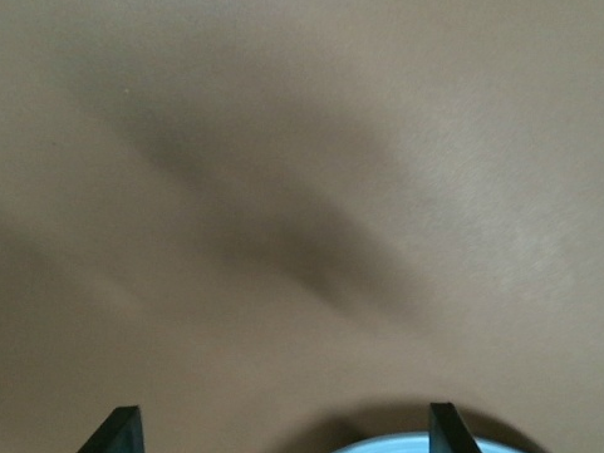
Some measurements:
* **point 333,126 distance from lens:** 22.4 centimetres
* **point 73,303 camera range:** 25.5 centimetres
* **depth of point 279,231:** 23.5 centimetres
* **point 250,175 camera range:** 23.2 centimetres
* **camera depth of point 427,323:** 23.2 centimetres
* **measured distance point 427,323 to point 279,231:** 8.4 centimetres
